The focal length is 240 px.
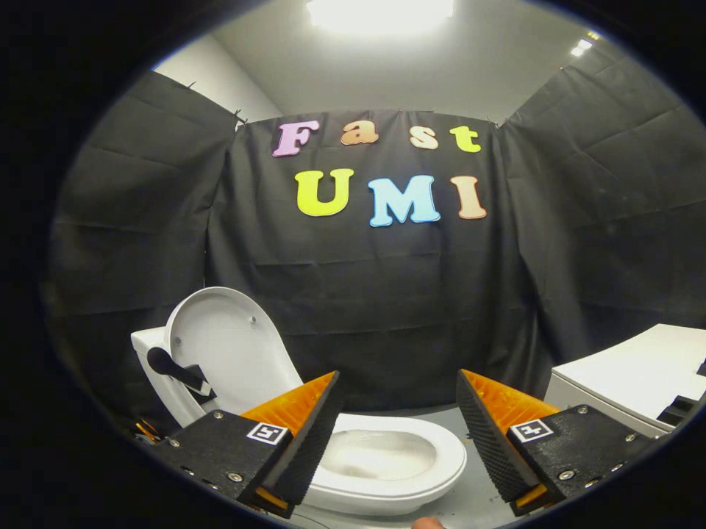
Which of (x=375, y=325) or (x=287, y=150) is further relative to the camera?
(x=287, y=150)

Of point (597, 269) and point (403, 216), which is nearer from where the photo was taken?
point (597, 269)

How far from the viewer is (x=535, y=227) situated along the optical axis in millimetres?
909

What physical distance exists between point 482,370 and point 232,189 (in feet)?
5.873

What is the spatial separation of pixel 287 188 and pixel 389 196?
0.572m

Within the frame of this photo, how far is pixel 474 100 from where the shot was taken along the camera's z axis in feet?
5.659

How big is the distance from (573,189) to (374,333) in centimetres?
120.1

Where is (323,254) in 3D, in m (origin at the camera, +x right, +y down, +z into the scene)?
(-0.149, -0.056, 1.191)

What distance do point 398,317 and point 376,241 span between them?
439 millimetres

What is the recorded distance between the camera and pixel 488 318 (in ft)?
3.499

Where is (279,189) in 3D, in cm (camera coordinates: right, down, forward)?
(-43.4, -48.1, 126.6)

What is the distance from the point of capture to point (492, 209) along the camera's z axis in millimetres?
1171

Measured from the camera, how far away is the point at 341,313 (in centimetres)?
113.0

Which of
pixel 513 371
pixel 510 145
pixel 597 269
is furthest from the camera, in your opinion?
pixel 510 145

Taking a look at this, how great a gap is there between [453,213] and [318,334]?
0.999 m

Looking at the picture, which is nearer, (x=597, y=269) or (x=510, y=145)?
(x=597, y=269)

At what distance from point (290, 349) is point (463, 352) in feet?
2.858

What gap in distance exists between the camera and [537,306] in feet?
2.736

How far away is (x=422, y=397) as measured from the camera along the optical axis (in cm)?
102.3

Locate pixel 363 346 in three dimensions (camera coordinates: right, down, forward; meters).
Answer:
(0.038, 0.448, 1.096)

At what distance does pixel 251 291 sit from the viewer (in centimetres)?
114.9

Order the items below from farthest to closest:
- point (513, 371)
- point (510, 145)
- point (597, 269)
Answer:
1. point (510, 145)
2. point (513, 371)
3. point (597, 269)

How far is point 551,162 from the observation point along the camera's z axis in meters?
0.774
